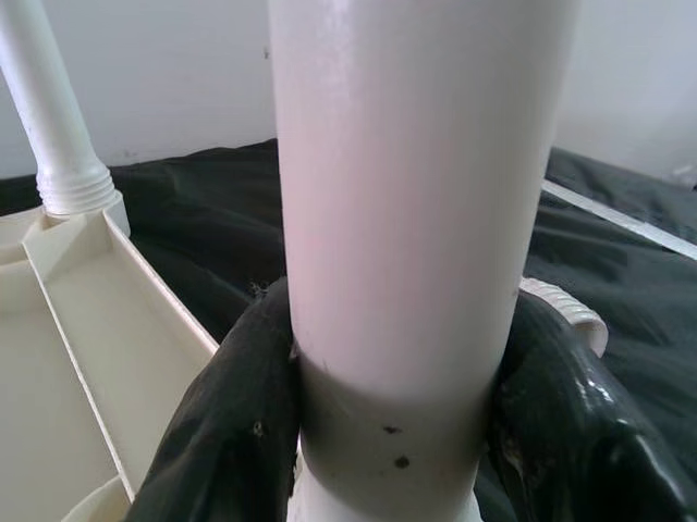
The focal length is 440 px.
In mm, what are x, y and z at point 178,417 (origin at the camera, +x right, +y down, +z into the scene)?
(-24, 23, 61)

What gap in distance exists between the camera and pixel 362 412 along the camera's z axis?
0.214 ft

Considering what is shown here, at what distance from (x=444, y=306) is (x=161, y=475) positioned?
0.143 ft

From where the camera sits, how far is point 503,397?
65 mm

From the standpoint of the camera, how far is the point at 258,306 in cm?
7.7

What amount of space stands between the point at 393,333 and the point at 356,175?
0.021 meters

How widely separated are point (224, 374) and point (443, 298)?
0.032 meters

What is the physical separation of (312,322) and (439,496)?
39mm

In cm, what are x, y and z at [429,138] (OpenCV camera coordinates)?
(1.0, -1.4, 5.2)

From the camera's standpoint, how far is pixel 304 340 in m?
0.067

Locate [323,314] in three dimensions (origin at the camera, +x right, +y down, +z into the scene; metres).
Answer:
(-0.003, 0.008, 0.061)

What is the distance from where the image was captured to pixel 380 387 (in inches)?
2.44

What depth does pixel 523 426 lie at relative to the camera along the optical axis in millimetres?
61

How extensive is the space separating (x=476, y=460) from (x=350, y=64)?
2.65 inches

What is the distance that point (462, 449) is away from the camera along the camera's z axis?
7.1cm

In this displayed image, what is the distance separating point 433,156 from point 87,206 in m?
0.379

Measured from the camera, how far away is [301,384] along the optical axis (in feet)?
0.234

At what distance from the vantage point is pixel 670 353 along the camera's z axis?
0.342 metres
